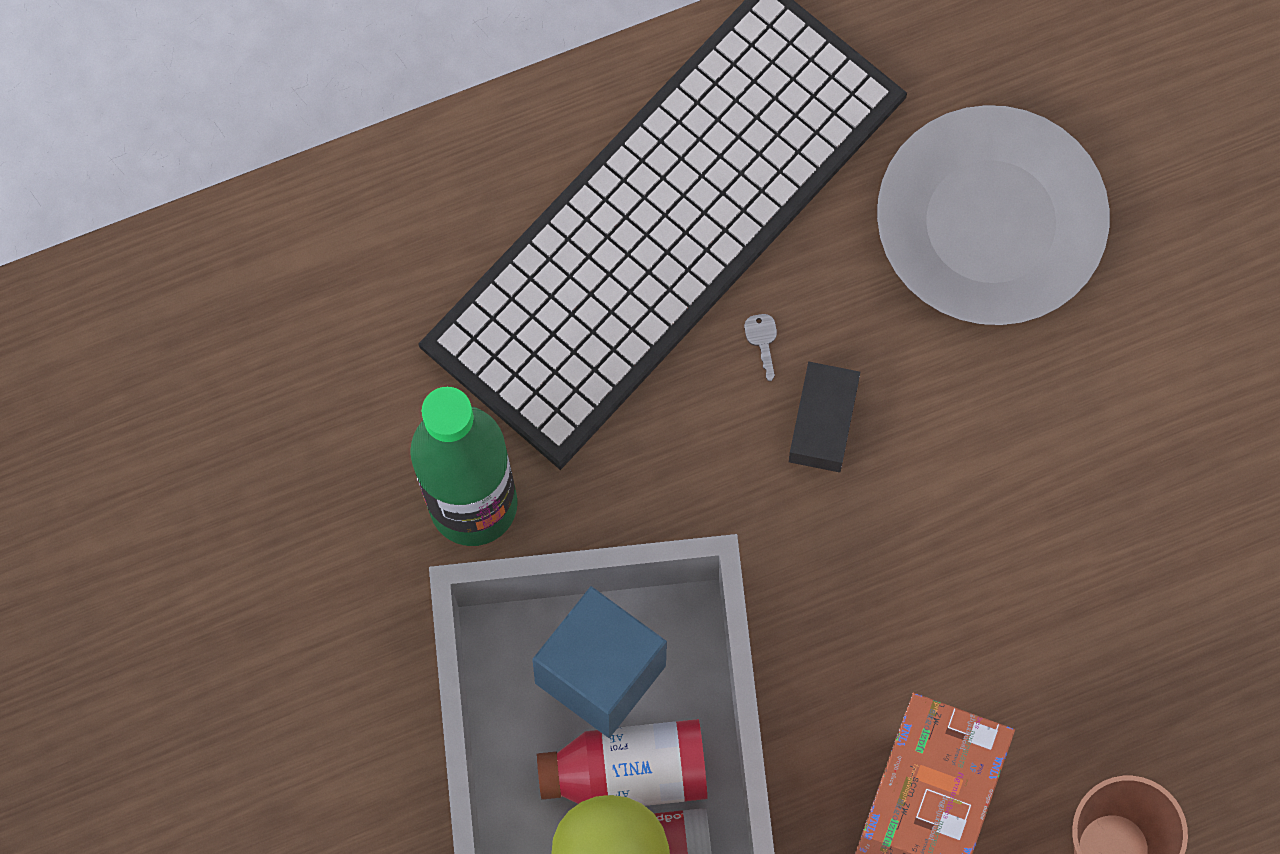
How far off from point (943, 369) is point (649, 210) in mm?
228

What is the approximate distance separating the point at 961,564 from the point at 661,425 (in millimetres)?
223

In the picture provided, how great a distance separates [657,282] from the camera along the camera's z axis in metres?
2.097

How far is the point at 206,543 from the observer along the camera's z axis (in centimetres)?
207.2

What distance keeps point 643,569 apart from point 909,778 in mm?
244

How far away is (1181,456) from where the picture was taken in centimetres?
207.6

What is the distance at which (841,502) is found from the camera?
207.2cm

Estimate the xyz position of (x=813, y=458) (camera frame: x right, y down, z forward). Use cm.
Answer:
(11.6, 2.1, 205.7)

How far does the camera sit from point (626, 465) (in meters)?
2.081

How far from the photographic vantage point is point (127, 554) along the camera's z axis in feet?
6.794

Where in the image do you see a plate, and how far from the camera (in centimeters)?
(993, 215), 212.0 centimeters

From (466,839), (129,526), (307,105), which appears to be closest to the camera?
(466,839)

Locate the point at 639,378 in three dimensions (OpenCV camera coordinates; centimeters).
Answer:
(0.0, -3.3, 208.4)

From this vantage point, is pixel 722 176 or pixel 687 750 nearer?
pixel 687 750

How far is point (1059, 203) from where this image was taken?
6.952 ft

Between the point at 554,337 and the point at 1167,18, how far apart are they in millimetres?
488

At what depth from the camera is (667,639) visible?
204.6cm

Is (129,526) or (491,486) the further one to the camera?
(129,526)
